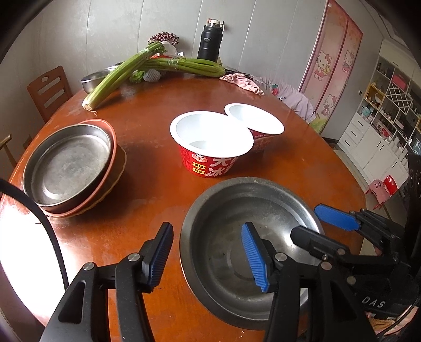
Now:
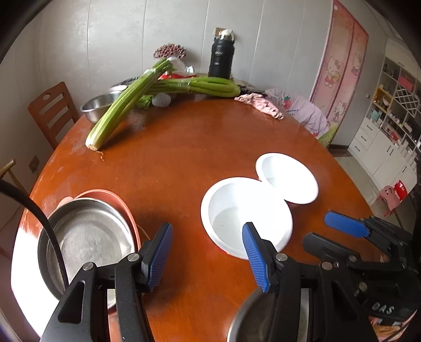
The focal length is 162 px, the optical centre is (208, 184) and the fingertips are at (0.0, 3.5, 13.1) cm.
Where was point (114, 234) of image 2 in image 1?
[97, 151]
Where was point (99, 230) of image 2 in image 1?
[84, 149]
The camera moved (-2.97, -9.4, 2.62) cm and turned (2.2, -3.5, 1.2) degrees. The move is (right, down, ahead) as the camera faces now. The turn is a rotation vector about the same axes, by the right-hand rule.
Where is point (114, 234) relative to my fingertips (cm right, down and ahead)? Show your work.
Same point in image 1: (97, 151)
Lens distortion: too large to triangulate
Depth by eye ~ 16.3 cm
Right of the camera ~ -11.2 cm
Down from the camera ~ 6.0 cm
Offset = (right, down, depth) - fingertips = (-11.2, 6.0, 16.3) - (0.0, 3.5, 13.1) = (-11.2, 2.5, 3.2) cm
Between the fingers? no
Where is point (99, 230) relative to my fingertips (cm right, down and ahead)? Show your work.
Same point in image 1: (84, 149)
Lens distortion: too large to triangulate
Depth by eye ~ 16.0 cm
Right of the camera ~ -13.5 cm
Down from the camera ~ 5.6 cm
Offset = (right, down, depth) - fingertips = (-13.5, 5.6, 16.0) - (0.0, 3.5, 13.1) = (-13.5, 2.1, 2.9) cm
Between the fingers? no
